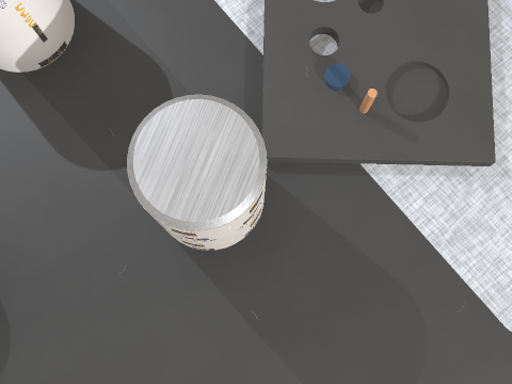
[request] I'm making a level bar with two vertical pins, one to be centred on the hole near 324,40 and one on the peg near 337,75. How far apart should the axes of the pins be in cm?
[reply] About 2.9 centimetres.
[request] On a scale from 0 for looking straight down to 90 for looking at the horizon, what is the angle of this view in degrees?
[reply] About 11°.
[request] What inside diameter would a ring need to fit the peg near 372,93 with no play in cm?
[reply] About 0.6 centimetres.
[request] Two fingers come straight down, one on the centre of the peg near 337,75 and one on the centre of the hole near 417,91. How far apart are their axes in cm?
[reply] About 5.7 centimetres.
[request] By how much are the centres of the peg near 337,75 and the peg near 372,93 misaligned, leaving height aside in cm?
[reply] About 2.8 centimetres.
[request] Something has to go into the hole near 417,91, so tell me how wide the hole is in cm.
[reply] About 4.4 centimetres.
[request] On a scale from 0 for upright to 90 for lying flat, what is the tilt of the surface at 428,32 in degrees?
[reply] About 90°.
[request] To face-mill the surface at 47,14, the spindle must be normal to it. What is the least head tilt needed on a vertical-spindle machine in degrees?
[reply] About 90°.
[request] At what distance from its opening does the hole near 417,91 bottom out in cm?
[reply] About 0.6 centimetres.
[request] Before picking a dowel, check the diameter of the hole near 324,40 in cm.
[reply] About 2.1 centimetres.
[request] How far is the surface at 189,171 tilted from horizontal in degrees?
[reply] About 0°.
